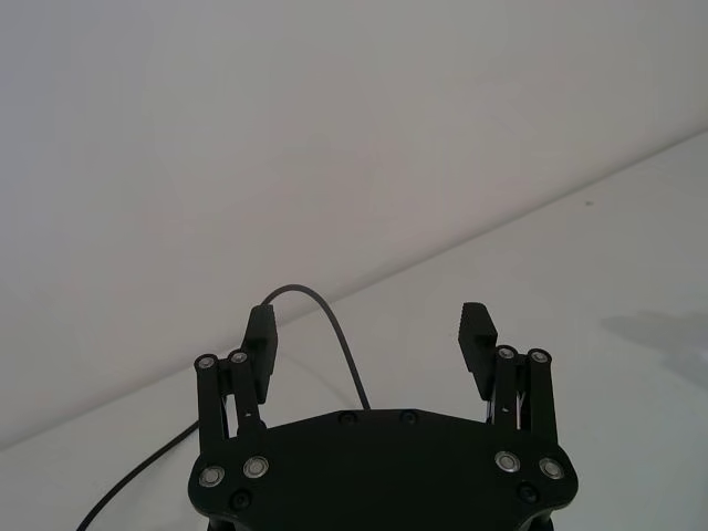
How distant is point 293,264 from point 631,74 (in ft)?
1.534

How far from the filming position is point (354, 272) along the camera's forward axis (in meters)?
0.506

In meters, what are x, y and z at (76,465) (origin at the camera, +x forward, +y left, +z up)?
(0.387, 0.248, -0.178)

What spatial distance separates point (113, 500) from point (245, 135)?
1.072 feet

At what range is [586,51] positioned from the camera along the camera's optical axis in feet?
1.592

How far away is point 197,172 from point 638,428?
1.277 ft

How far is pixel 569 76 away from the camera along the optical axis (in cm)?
49.6

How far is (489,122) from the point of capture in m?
0.492

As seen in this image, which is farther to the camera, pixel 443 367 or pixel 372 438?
pixel 443 367

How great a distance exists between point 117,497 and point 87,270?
0.622 ft

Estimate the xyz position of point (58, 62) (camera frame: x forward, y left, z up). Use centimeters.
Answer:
(31.5, 21.6, 15.0)

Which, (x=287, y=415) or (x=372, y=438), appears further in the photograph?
(x=287, y=415)

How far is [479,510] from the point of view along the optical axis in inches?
3.77

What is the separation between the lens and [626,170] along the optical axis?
1.874 ft

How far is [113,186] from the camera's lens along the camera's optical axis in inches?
14.19

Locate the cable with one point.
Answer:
(335, 326)

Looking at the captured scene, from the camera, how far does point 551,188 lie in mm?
576
